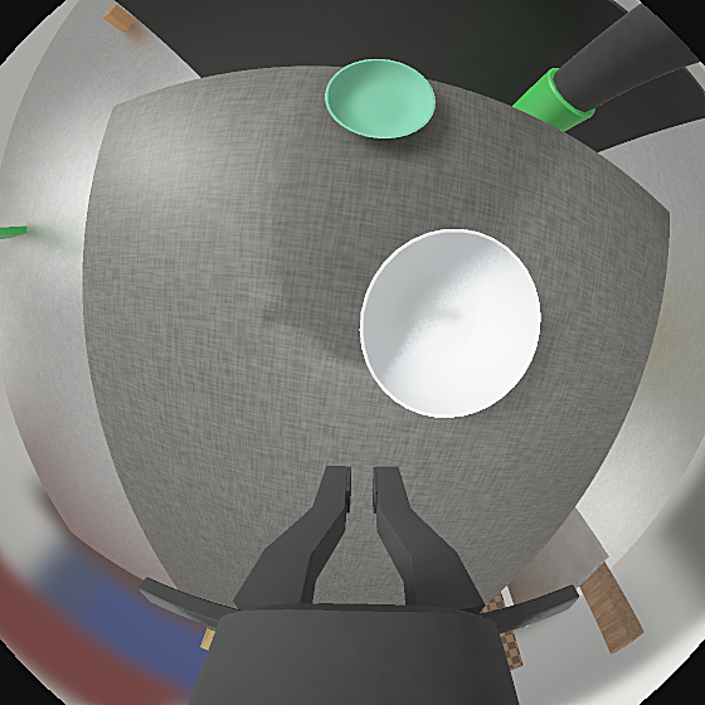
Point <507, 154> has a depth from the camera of 25cm.
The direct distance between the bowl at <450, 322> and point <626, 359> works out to 35cm.
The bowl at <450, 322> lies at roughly 31cm from the camera.
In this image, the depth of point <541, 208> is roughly 26cm.
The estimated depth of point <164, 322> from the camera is 33cm.
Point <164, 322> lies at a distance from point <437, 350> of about 36cm.
